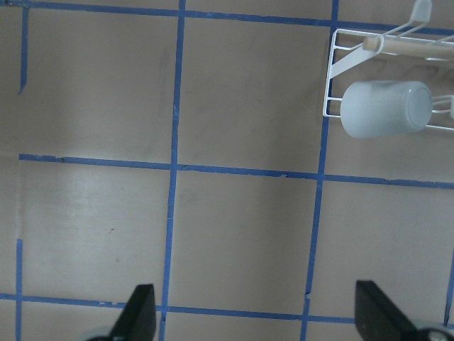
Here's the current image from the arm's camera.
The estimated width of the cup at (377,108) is six centimetres.
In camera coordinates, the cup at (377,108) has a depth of thirty-nine centimetres.
